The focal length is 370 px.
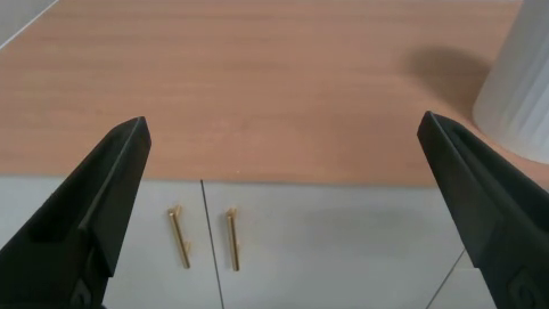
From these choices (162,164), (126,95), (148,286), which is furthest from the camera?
(148,286)

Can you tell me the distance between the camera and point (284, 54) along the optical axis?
66.6cm

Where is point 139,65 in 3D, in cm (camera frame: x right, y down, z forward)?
(-23.2, -15.3, 62.5)

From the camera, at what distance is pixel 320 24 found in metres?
0.769

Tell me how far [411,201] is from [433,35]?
1.349 ft

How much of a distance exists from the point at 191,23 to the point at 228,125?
0.357 metres

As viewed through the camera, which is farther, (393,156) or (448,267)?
(448,267)

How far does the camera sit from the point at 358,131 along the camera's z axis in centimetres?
51.1

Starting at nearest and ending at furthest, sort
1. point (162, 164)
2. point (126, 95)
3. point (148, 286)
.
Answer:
point (162, 164) < point (126, 95) < point (148, 286)

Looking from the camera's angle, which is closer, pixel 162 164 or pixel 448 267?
pixel 162 164

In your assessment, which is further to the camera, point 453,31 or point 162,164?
point 453,31

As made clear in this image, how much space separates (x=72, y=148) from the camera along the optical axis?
0.468 metres

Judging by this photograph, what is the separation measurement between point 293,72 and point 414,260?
372 millimetres

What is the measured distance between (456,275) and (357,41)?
46.1 cm

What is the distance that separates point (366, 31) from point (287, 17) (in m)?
0.168

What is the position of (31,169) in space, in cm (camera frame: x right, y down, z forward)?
(-29.9, 1.8, 44.2)

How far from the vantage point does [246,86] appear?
585 millimetres

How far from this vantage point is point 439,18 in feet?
2.651

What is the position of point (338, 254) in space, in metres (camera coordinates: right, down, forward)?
(0.103, 0.162, 0.610)

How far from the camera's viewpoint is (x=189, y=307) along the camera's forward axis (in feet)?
2.548

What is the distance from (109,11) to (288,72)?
459 mm

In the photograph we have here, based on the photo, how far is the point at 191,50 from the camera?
2.192ft

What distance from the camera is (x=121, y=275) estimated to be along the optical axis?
64.8cm
